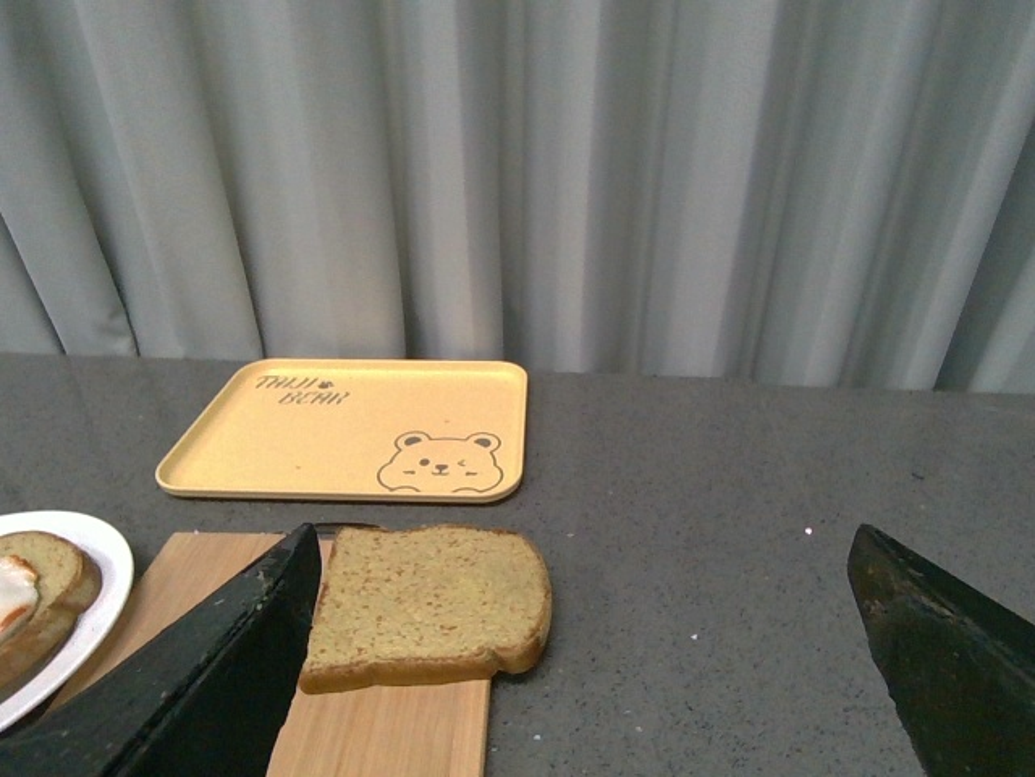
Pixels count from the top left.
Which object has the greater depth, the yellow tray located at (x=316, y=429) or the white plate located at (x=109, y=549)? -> The yellow tray
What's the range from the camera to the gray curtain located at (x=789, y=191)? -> Approximately 63.8 cm
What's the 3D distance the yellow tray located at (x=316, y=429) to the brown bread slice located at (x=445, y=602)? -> Approximately 28.6 cm
